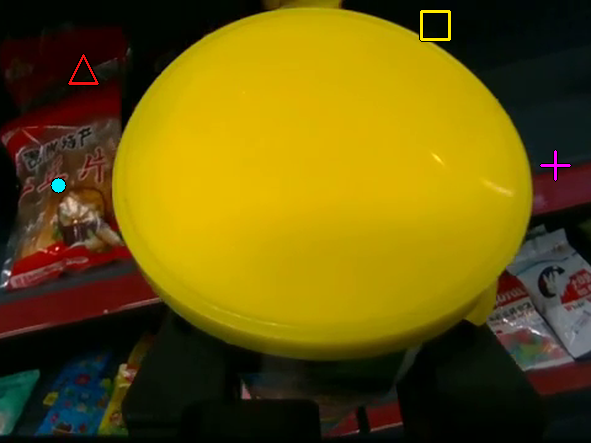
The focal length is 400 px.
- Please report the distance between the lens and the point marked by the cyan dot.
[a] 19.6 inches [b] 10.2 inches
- [a]
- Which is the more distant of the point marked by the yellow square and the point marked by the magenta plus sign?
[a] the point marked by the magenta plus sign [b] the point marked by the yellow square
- [b]
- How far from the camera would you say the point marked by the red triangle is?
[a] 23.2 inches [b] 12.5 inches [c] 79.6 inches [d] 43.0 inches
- [a]
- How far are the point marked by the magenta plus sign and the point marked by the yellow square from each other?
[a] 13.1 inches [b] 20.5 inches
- [a]
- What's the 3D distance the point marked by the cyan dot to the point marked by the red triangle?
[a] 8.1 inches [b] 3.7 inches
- [a]
